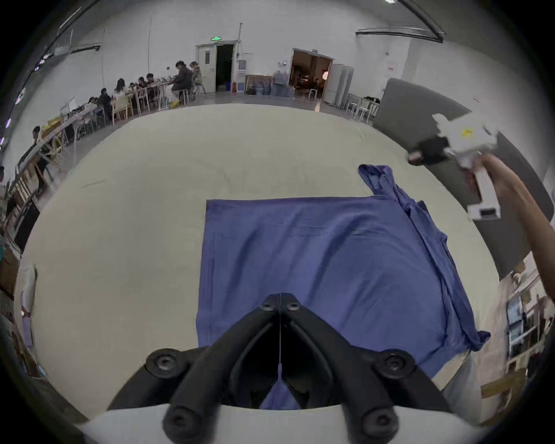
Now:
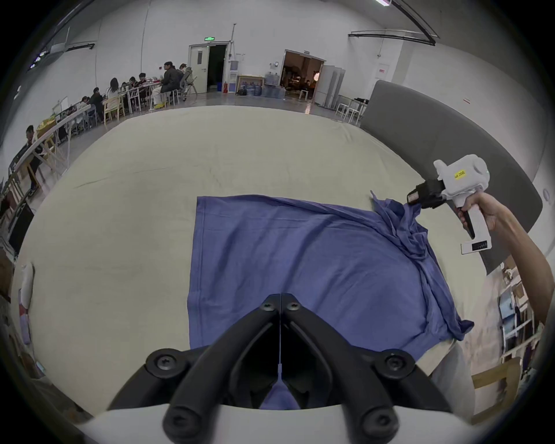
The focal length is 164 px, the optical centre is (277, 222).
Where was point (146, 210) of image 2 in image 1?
[151, 214]
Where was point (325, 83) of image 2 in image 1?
[335, 82]
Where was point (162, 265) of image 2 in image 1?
[167, 277]
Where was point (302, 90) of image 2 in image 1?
[311, 89]
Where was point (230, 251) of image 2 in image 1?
[245, 263]
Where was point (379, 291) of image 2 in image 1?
[402, 304]
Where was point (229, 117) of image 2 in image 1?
[240, 115]
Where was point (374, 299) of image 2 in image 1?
[398, 312]
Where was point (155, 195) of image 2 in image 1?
[161, 197]
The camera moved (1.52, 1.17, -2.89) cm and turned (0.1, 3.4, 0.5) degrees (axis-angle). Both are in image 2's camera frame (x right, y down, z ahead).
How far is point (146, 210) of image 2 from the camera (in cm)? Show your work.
Same point in image 1: (151, 214)
Lens distortion: too large to triangulate
Depth ≈ 25.8 cm
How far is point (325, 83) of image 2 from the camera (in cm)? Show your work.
Same point in image 1: (335, 82)
Lens distortion: too large to triangulate
Depth ≈ 463.2 cm
